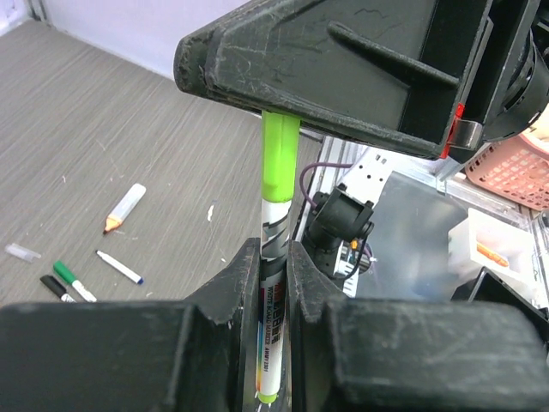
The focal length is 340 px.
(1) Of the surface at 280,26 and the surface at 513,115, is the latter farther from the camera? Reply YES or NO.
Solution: YES
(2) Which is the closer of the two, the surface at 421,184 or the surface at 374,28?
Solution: surface at 374,28
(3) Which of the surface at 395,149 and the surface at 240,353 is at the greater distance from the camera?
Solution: surface at 395,149
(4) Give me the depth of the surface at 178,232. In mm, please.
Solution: 561
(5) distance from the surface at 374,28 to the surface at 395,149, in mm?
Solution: 35
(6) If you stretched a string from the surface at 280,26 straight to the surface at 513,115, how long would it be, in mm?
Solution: 161
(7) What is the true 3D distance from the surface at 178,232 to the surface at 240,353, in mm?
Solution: 511
